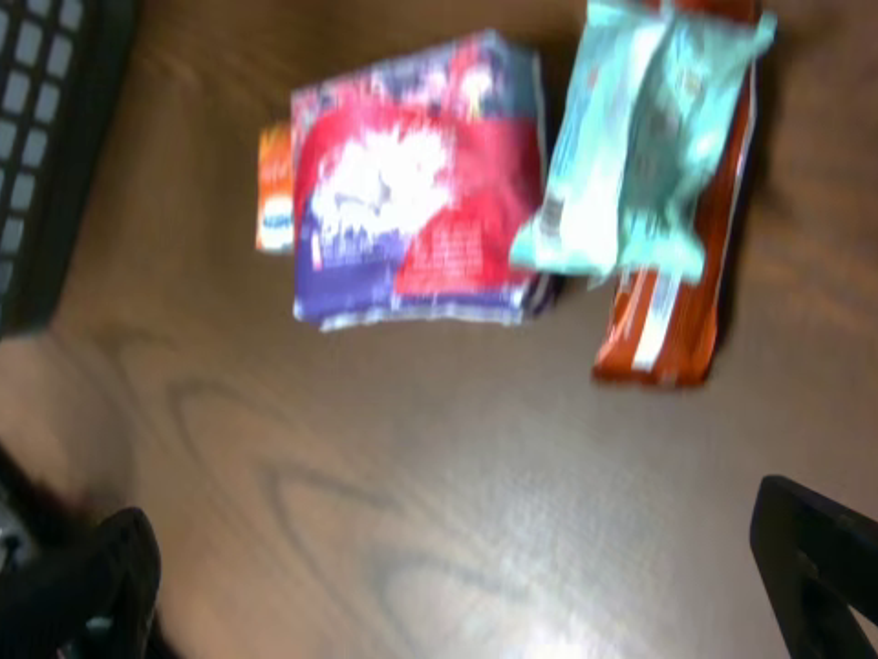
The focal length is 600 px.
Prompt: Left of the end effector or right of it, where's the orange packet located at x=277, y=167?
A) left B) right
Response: A

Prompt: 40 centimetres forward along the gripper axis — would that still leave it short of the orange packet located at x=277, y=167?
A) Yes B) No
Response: B

